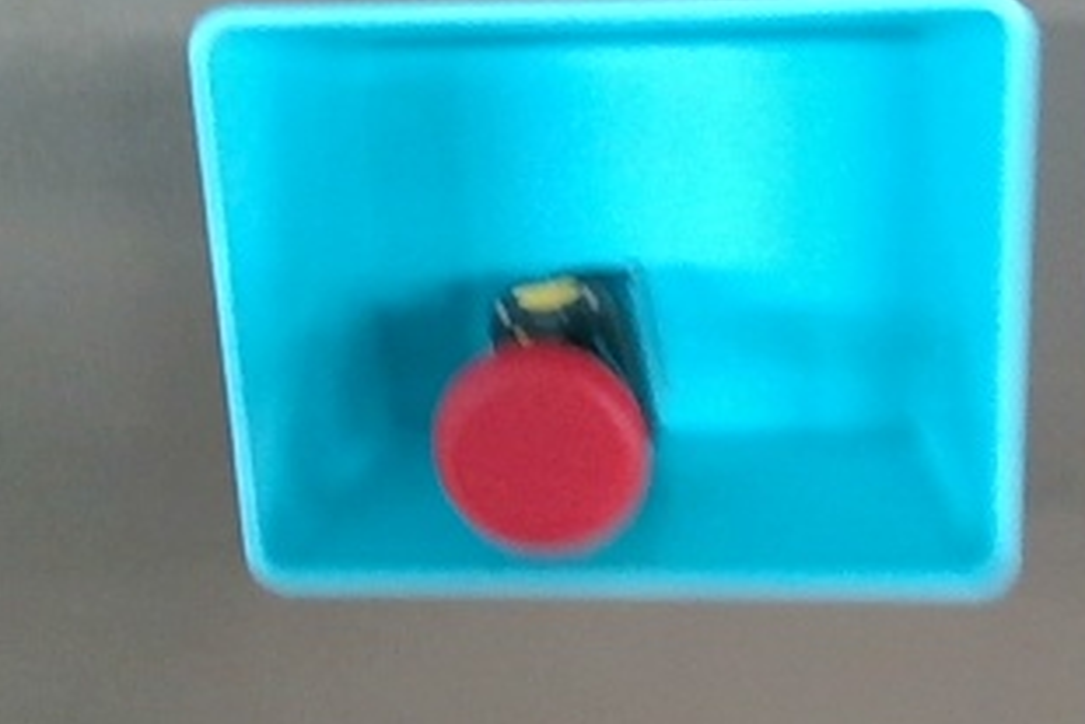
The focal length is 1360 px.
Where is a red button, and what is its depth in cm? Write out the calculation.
Position in the image: (544, 442)
Edges: (435, 447), (649, 447)
Size in pixels = 649 - 435 = 214 px
Actual size ≈ 3.7 cm
Depth = focal length × actual size / size in pixels = 1360 × 3.7 / 214 = 23.5 cm
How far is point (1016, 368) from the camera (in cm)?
23.7
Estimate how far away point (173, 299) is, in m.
0.319
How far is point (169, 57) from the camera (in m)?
0.304
